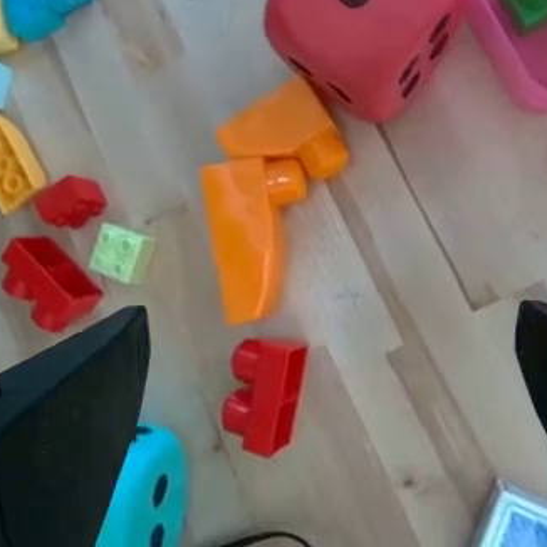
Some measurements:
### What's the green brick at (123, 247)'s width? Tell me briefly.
Looks like 3.7 centimetres.

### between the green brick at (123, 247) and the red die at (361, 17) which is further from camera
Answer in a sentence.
The farther one is the green brick.

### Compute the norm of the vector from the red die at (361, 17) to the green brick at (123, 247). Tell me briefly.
About 20.2 centimetres, straight-line.

